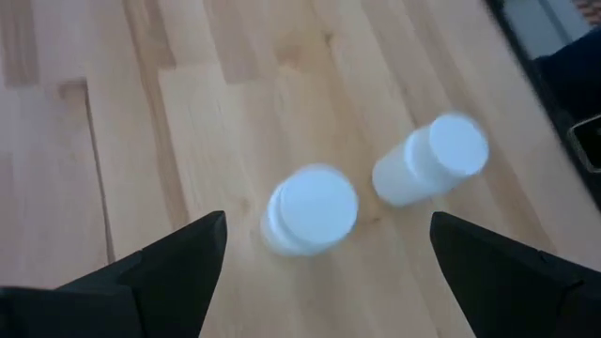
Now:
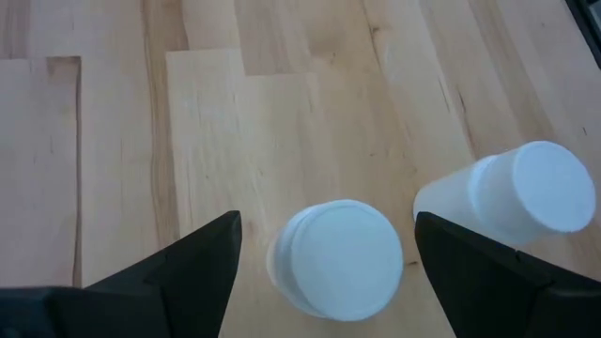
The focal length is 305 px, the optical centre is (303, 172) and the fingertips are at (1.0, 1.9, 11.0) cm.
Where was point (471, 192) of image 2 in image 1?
[408, 158]
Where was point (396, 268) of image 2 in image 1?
[352, 214]
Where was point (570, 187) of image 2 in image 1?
[469, 144]
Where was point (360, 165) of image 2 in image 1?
[326, 147]
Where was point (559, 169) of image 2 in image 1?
[460, 133]
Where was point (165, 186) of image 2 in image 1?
[172, 179]
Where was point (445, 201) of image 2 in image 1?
[392, 167]
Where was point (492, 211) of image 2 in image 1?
[423, 170]
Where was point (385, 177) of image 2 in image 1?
[347, 155]
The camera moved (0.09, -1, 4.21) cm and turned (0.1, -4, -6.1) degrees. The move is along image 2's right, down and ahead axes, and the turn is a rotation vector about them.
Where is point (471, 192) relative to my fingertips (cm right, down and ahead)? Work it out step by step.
Same point in image 1: (408, 158)
Lens distortion: small
With the camera's turn undone = (408, 158) rotated by (-0.1, 4, 6.1) degrees = (433, 171)
Disparity in x = 433 - 471 = -38 px
Pixels from centre = 433 - 303 = 130 px
Depth = (focal length × move right - pixels from centre × move ahead) / disparity = (305 × 0.09 - 130 × 4.21) / (-38) = (27.45 - 547.3) / (-38) = -519.85 / (-38) = 13.7 cm
Right of the camera = (x - centre x) × depth / focal length = (471 - 303) × 13.7 / 305 = 7.5 cm
Down from the camera = (y - centre y) × depth / focal length = (192 - 172) × 13.7 / 305 = 0.9 cm
From the fingertips = (right, down, depth) - fingertips = (7.5, 0.9, 13.7) - (1.0, 1.9, 11.0) = (6.5, -1.0, 2.7) cm
Between the fingers? no
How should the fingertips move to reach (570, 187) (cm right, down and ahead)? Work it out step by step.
Same point in image 1: (469, 144)
Lens distortion: small
With the camera's turn undone = (469, 144) rotated by (-0.1, 4, 6.1) degrees = (500, 163)
Disparity in x = 500 - 570 = -70 px
Pixels from centre = 500 - 303 = 197 px
Depth = (focal length × move right - pixels from centre × move ahead) / disparity = (305 × 0.09 - 197 × 4.21) / (-70) = (27.45 - 829.37) / (-70) = -801.92 / (-70) = 11.5 cm
Right of the camera = (x - centre x) × depth / focal length = (570 - 303) × 11.5 / 305 = 10.1 cm
Down from the camera = (y - centre y) × depth / focal length = (187 - 172) × 11.5 / 305 = 0.6 cm
From the fingertips = (right, down, depth) - fingertips = (10.1, 0.6, 11.5) - (1.0, 1.9, 11.0) = (9.1, -1.3, 0.5) cm
Between the fingers? no
